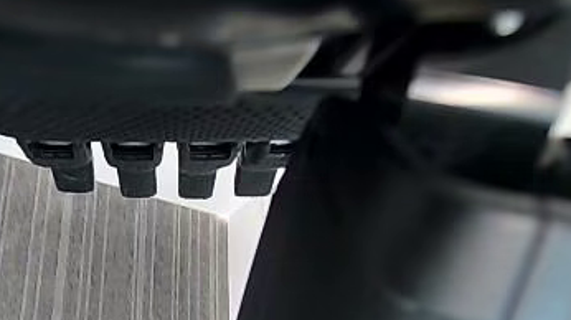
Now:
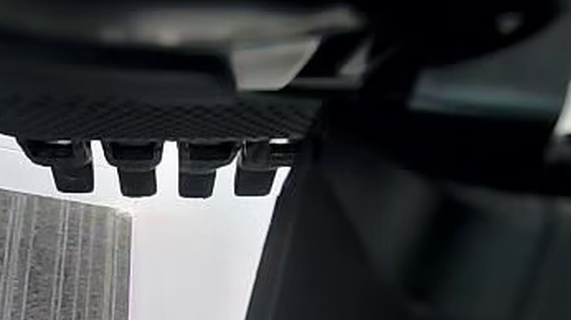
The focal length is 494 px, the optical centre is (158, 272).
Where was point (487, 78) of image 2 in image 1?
moved
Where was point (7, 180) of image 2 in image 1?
hidden
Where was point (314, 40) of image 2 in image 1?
on the gripper
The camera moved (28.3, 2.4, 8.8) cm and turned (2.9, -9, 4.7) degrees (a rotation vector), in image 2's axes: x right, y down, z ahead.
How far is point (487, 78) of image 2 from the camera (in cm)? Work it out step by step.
Same point in image 1: it moved, so can't triangulate
Depth by eye: about 4.7 cm
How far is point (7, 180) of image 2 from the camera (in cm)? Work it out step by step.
Same point in image 1: hidden, so can't triangulate
Depth by eye: about 67.3 cm
